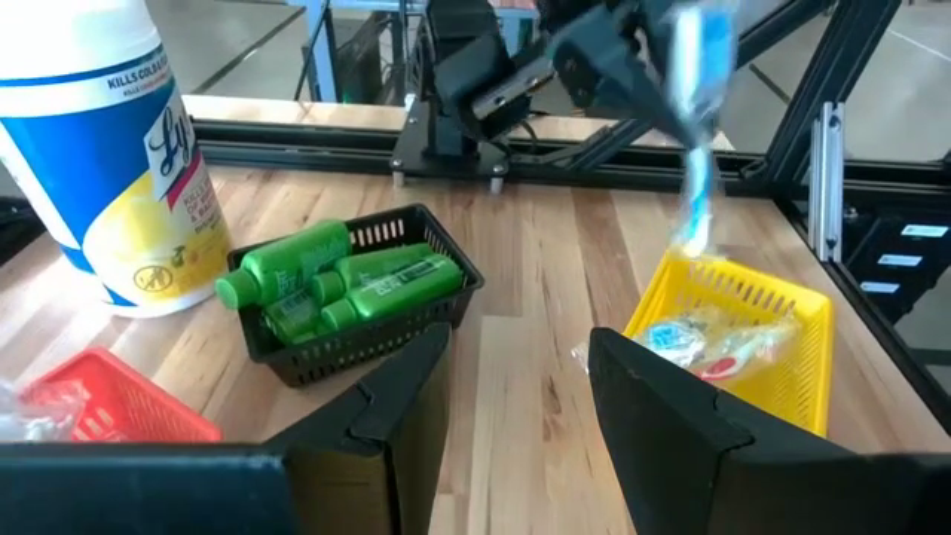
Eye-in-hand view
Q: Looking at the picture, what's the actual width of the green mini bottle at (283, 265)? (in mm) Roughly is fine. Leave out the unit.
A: 34
